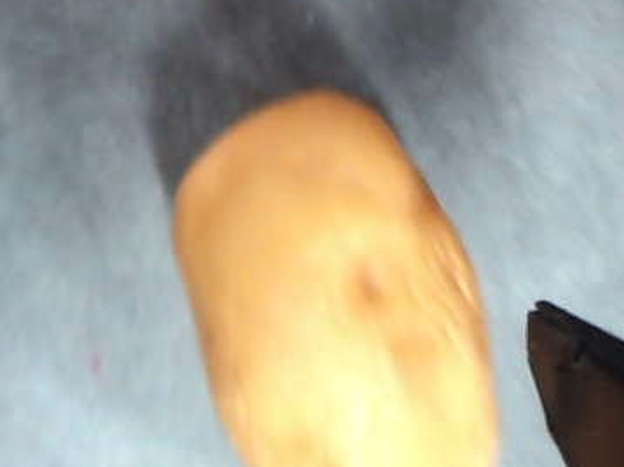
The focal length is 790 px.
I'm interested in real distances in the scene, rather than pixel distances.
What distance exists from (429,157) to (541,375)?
0.071 metres

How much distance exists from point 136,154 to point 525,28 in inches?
3.85

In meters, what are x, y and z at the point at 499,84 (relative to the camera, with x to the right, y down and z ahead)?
(0.045, -0.036, 0.193)

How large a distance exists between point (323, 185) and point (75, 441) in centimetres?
9.6

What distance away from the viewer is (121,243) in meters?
0.182

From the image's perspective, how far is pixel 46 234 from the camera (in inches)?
7.00

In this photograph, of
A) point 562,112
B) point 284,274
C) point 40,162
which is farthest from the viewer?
point 562,112

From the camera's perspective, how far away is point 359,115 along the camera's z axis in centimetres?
14.7

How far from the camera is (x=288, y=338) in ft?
0.453

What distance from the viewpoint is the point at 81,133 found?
0.575 feet

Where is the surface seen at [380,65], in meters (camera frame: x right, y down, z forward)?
(0.016, -0.040, 0.186)

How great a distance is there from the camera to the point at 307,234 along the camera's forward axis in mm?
137

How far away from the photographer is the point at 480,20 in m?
0.189

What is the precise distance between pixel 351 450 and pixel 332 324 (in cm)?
2.1

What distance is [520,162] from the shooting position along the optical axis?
19.8 centimetres

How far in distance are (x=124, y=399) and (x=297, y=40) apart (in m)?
0.094

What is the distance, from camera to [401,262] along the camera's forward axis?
14.0 cm

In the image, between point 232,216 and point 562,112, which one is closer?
point 232,216

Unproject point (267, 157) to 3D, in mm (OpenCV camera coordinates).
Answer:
(-8, -14, 142)

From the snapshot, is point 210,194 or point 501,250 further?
point 501,250

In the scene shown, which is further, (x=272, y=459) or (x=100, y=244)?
(x=100, y=244)

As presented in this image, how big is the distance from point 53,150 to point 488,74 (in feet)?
0.343

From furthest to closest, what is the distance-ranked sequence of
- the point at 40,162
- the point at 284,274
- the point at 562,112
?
the point at 562,112 → the point at 40,162 → the point at 284,274
